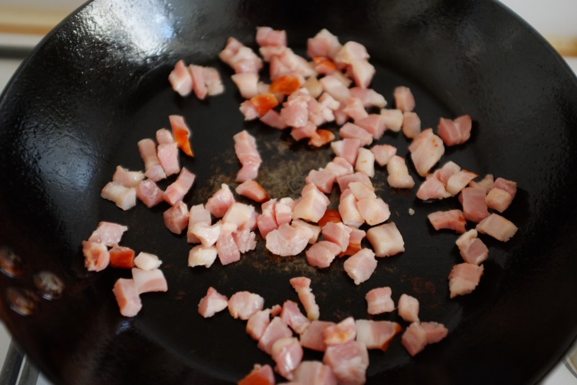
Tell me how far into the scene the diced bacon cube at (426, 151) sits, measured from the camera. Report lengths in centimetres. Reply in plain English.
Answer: The z-distance from the camera to the diced bacon cube at (426, 151) is 36.7 centimetres.
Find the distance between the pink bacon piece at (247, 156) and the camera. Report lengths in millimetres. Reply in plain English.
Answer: From the lens, the pink bacon piece at (247, 156) is about 366 millimetres away.
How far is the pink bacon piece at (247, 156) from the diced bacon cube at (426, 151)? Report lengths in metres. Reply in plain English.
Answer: Going straight from the pink bacon piece at (247, 156) to the diced bacon cube at (426, 151) covers 0.083 metres.
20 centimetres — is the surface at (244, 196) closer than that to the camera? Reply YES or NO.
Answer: NO
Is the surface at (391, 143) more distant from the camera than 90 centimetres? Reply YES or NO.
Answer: NO
